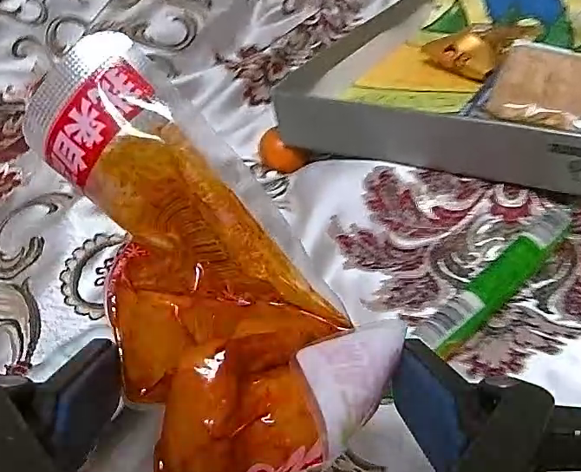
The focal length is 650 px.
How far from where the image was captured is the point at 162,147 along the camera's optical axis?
12.8cm

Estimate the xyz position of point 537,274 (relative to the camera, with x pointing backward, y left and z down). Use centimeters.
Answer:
(-29.1, -11.6, 1.9)

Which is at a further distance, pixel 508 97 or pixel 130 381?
pixel 508 97

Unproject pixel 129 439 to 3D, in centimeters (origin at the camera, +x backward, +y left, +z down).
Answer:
(-24.1, 6.2, 8.1)

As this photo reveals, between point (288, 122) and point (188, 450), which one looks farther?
point (288, 122)

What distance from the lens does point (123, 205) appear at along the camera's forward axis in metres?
0.132

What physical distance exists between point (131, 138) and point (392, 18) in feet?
1.341

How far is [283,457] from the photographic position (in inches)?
4.72

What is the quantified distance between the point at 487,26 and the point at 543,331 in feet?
1.024

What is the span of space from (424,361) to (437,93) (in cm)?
33.0

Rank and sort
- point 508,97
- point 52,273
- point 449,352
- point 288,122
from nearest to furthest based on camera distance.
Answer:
1. point 449,352
2. point 52,273
3. point 508,97
4. point 288,122

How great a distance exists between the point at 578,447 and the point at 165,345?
0.081m

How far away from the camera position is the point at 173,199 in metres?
0.131

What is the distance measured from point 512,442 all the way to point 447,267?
23.4 centimetres

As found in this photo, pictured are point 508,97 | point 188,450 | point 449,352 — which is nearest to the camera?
point 188,450

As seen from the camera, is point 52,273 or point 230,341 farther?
point 52,273

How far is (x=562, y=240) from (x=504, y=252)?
37 millimetres

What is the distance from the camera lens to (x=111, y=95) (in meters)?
0.127

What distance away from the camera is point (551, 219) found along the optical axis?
0.297 metres

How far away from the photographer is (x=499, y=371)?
0.244 meters

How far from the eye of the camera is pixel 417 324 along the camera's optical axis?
27.6cm

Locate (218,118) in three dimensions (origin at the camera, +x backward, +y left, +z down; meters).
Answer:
(-0.454, 0.051, -0.083)

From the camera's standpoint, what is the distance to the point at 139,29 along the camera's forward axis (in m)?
0.498
